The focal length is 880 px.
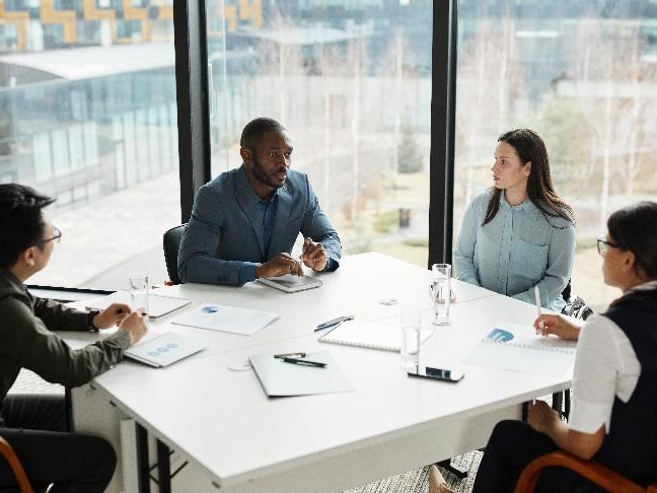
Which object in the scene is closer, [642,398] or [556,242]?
[642,398]

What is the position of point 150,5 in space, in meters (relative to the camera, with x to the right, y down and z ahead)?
(-0.98, -1.32, 4.80)

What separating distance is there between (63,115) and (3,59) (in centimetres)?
49

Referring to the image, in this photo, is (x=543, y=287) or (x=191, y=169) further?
(x=191, y=169)

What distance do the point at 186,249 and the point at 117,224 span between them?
6.33 feet

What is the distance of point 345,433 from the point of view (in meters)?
2.10

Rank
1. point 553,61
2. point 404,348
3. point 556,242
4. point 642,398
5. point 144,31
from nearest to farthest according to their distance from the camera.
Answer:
point 642,398 < point 404,348 < point 556,242 < point 553,61 < point 144,31

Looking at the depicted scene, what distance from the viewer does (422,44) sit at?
4.33m

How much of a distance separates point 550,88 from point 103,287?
9.49 ft

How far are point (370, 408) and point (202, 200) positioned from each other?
1.57 m

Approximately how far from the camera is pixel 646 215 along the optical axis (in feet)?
7.02

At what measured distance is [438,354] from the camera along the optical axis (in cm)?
264

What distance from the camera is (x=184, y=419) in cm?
216

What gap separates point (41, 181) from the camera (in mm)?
5315

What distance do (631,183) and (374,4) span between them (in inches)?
59.8

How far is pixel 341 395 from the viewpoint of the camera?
7.63 feet

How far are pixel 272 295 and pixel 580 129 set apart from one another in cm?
182

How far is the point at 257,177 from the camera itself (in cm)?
359

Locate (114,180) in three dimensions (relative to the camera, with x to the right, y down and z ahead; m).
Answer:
(-1.27, -0.39, 5.18)

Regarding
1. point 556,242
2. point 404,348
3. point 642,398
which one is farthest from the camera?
point 556,242

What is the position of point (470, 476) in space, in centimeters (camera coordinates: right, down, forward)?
(55, 89, 339)

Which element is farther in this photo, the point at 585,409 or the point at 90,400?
the point at 90,400

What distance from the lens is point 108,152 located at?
5145mm
